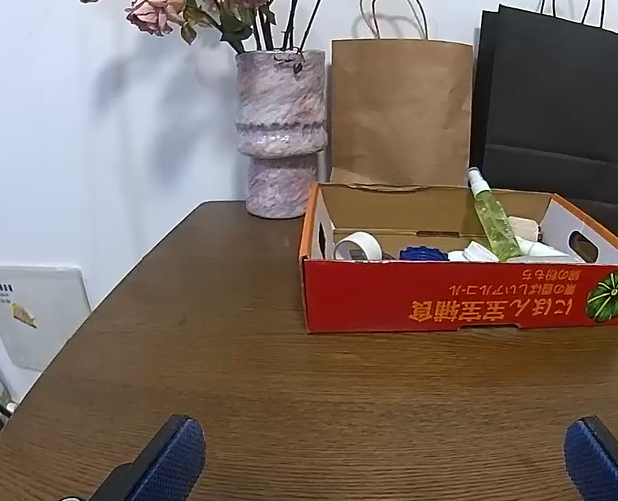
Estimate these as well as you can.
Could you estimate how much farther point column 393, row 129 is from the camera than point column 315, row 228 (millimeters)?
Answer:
160 mm
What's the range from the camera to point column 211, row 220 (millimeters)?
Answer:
619 mm
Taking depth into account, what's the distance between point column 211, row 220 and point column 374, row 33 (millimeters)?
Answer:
369 mm
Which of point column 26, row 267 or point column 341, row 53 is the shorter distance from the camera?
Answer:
point column 341, row 53
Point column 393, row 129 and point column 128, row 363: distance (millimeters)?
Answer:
451 mm
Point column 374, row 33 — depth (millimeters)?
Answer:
582 mm
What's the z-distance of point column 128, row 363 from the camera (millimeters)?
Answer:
324 mm
